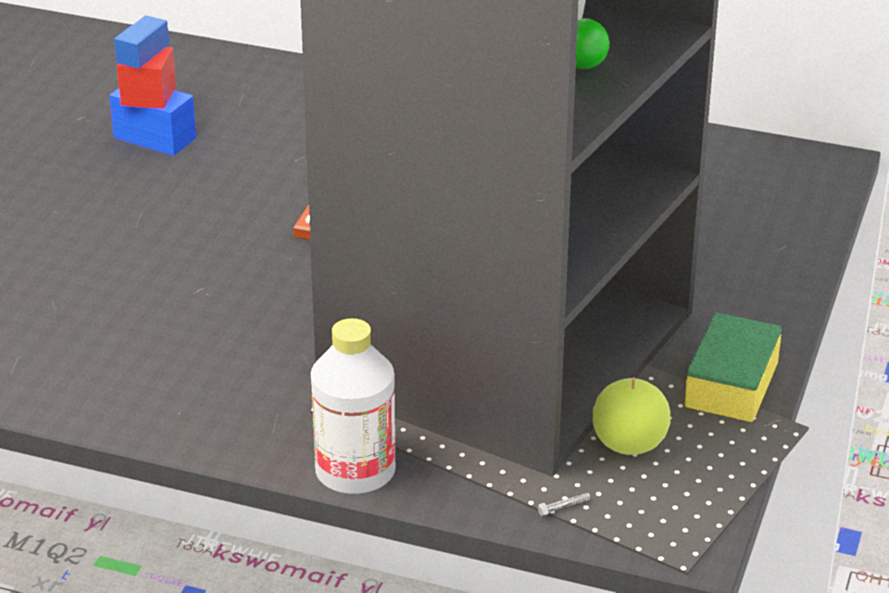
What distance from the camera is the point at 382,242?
1688 mm

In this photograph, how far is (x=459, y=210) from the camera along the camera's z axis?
162.7cm

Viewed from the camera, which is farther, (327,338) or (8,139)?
(8,139)

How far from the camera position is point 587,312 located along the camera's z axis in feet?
6.220

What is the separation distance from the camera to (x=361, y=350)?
5.418 feet

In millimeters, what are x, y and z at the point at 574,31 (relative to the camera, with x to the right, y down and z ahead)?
(93, -189, 1491)

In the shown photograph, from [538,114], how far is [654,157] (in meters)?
0.317

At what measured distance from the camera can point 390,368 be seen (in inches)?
66.12

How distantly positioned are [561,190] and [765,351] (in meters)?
0.326

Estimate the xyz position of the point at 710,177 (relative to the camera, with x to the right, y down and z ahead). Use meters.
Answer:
(0.269, -0.120, 2.110)

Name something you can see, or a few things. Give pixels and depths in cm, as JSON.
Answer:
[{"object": "sponge", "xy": [732, 367], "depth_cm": 177.9}, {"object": "cube", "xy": [148, 82], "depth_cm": 210.5}]

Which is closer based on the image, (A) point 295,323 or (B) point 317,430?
(B) point 317,430

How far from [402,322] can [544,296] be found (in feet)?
0.490

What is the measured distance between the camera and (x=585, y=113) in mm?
1618

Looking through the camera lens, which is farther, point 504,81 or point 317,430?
point 317,430

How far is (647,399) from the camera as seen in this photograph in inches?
67.55

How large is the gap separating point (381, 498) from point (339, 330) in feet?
0.492

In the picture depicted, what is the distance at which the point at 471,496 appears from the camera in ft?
5.600
